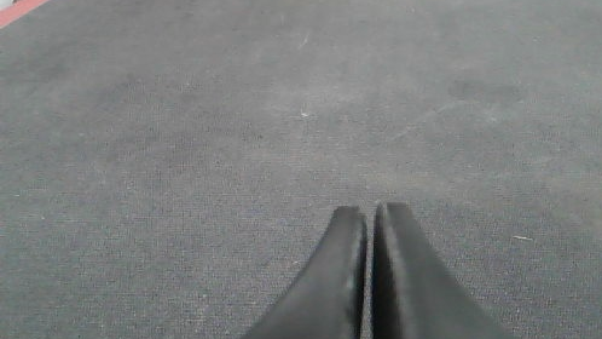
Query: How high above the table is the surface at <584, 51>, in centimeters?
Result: Around 0.0 cm.
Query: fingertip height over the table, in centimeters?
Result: Around 16.0 cm.
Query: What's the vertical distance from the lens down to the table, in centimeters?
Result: Around 24.0 cm.
